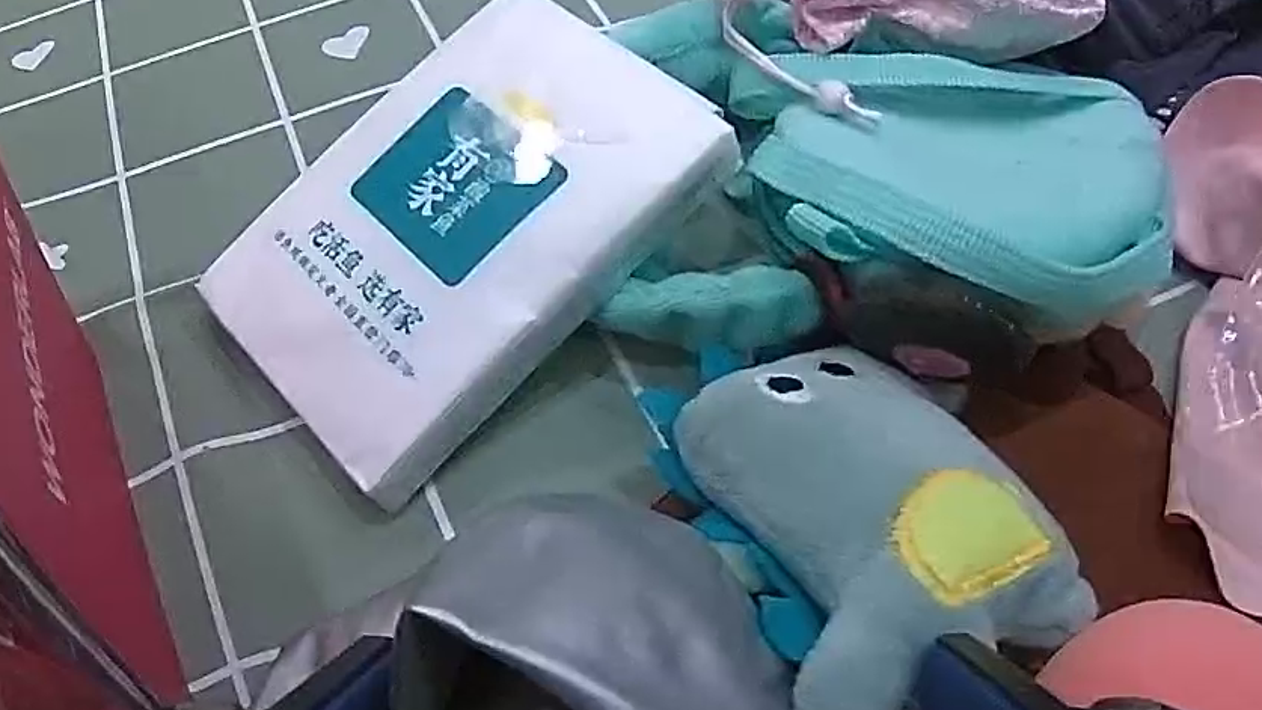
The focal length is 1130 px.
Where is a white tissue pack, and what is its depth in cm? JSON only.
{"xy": [480, 228], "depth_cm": 21.2}
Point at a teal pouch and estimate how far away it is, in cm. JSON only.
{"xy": [947, 168], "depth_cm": 21.1}
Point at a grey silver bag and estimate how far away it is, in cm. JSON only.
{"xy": [600, 665], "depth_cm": 12.0}
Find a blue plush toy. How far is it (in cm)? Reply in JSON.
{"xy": [872, 499], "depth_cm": 17.1}
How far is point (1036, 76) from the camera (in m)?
0.236
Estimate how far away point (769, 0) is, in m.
0.246
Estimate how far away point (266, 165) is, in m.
0.268
